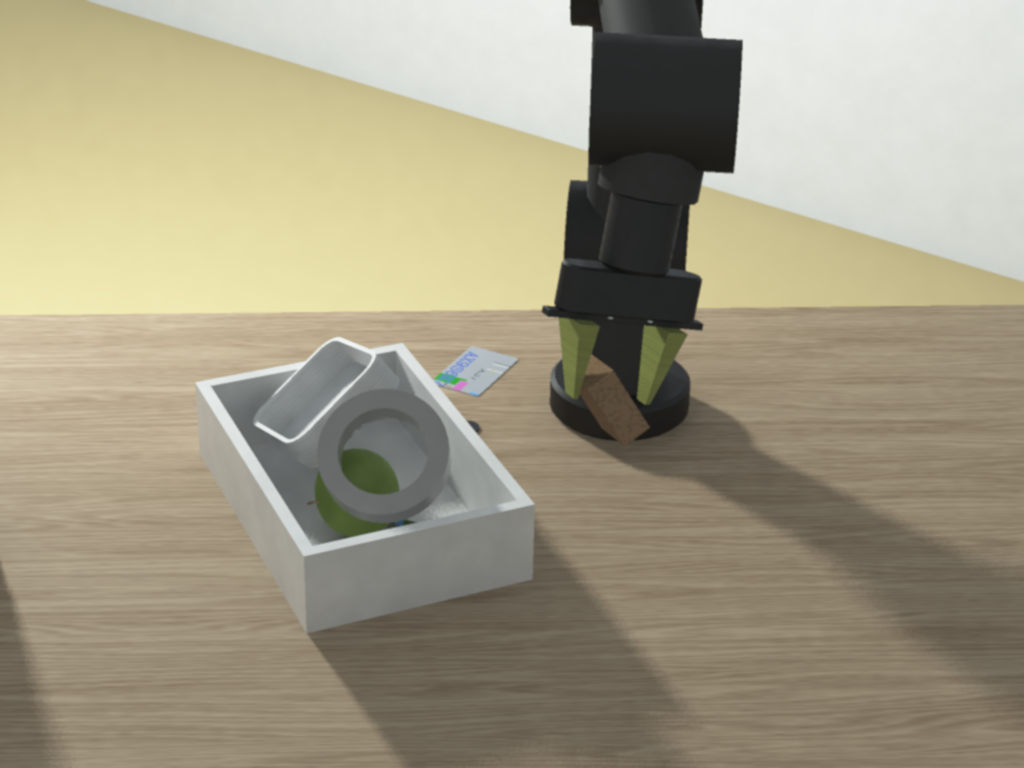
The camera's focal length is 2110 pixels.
- the tray at (319, 395)/the box at (611, 403) farther from lens: tray
- camera depth of the card at (474, 371) (m): 2.08
- distance camera to pixel (559, 235) (m): 4.33
- range to pixel (674, 137) (m): 1.57
- true distance the box at (611, 403) to pixel (559, 235) (m): 2.70
